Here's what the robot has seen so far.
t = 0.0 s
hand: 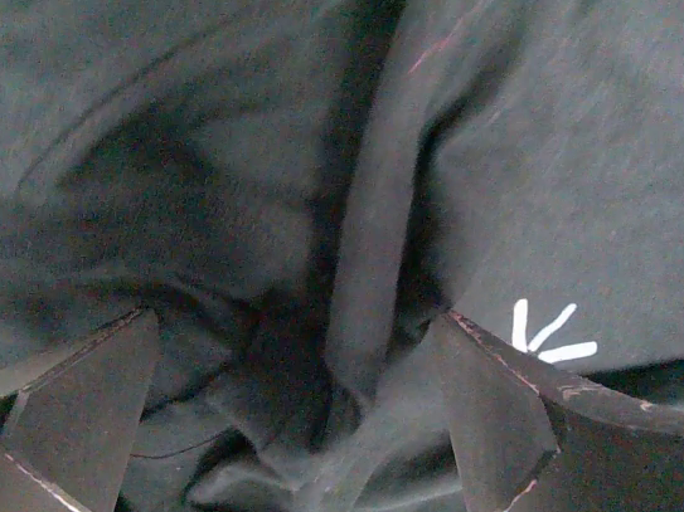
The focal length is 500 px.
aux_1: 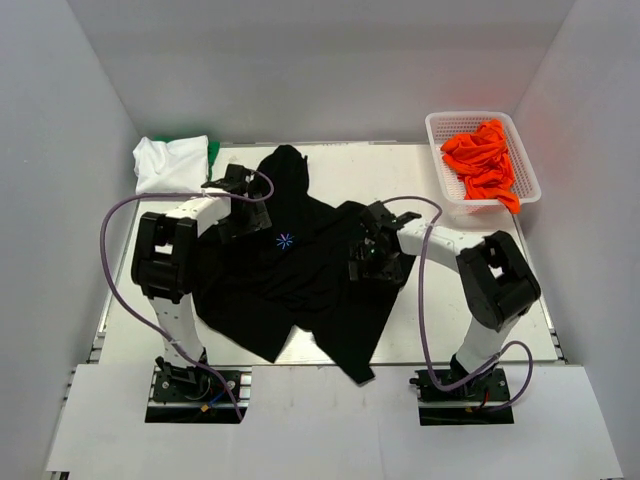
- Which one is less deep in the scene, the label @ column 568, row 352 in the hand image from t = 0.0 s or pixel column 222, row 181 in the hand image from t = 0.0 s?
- Pixel column 222, row 181 in the hand image from t = 0.0 s
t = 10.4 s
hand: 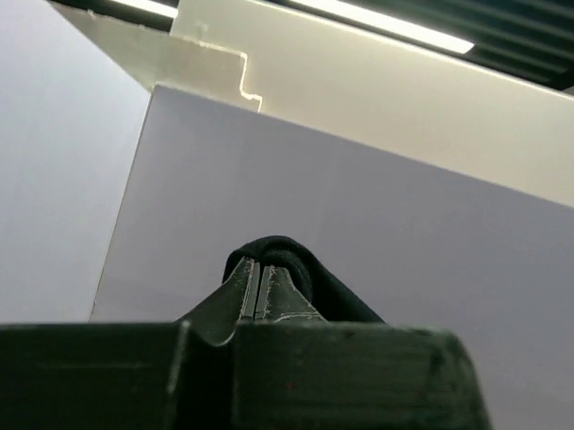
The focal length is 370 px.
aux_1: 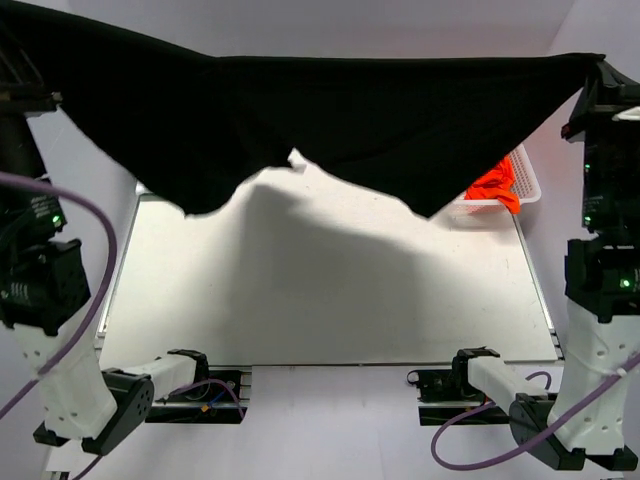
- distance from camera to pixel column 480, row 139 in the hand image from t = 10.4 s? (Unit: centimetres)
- About 82.9 centimetres
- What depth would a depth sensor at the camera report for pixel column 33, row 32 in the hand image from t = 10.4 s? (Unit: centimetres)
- About 41.5 centimetres
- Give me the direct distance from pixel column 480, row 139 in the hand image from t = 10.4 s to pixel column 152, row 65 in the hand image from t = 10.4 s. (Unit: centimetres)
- About 73.0 centimetres
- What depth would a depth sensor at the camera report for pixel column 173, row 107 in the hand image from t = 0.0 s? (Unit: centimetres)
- About 11.2 centimetres
